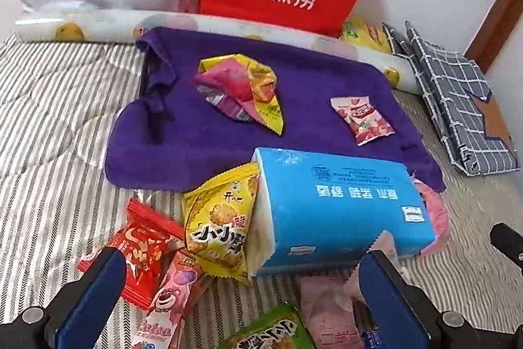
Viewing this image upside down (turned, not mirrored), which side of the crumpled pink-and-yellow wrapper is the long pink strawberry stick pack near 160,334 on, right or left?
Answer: right
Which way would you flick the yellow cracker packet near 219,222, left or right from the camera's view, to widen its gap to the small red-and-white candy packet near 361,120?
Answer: left
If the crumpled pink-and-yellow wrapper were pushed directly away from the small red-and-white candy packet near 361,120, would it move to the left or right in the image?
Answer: left
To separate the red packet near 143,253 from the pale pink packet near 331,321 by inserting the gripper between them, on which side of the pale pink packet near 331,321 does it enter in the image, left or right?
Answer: left
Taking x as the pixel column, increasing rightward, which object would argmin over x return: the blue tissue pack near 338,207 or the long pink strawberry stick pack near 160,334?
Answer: the long pink strawberry stick pack
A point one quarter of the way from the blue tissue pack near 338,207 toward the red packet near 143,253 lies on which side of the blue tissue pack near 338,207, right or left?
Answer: left
